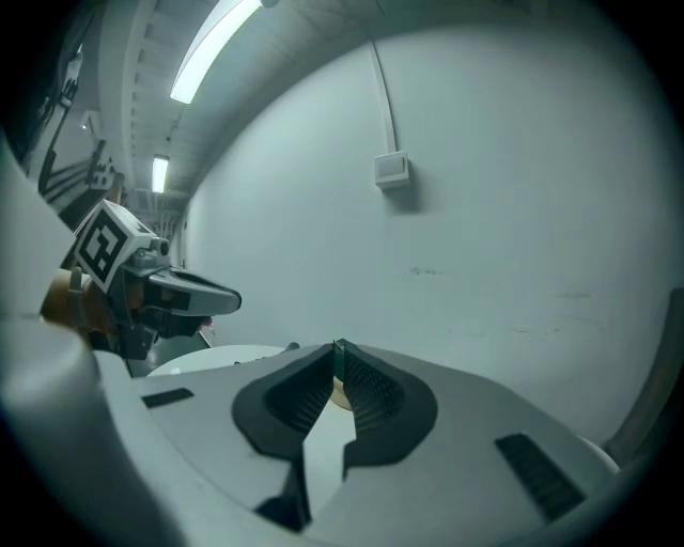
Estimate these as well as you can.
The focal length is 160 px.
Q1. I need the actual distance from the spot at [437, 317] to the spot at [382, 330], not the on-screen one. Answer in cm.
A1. 15.6 cm

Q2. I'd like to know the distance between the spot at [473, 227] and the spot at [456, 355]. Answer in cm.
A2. 31.4 cm

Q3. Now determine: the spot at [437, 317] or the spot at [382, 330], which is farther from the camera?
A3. The spot at [382, 330]

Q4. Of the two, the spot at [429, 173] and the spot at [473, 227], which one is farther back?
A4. The spot at [429, 173]

